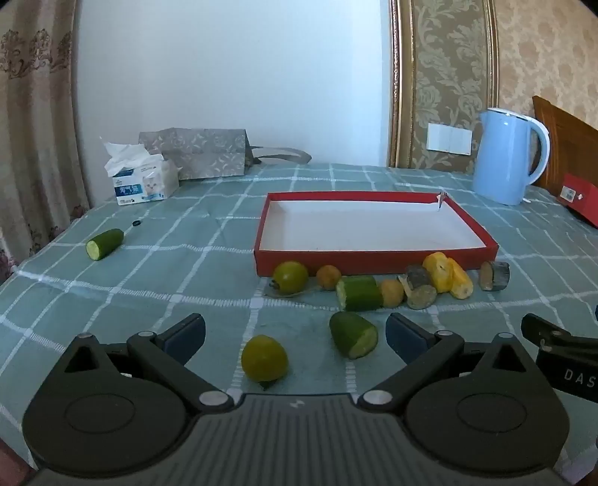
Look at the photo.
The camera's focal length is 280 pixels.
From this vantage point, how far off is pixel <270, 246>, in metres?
0.370m

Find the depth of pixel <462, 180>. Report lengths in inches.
26.7in

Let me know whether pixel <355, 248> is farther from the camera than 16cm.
yes

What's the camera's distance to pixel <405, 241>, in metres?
0.376m

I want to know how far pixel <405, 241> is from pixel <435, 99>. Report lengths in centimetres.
64.0cm

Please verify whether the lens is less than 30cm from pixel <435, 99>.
no

